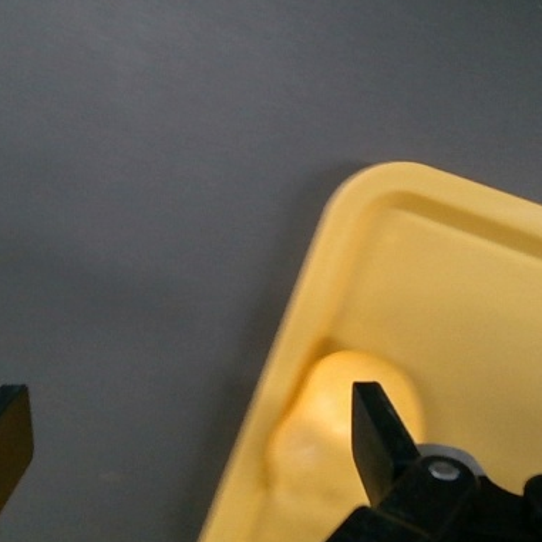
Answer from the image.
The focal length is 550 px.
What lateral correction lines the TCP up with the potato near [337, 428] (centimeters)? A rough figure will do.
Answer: right: 6
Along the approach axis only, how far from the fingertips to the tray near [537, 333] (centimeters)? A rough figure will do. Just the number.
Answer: 12
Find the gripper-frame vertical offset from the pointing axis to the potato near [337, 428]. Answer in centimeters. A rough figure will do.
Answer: down: 5
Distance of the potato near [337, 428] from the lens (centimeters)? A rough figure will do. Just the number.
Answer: 26
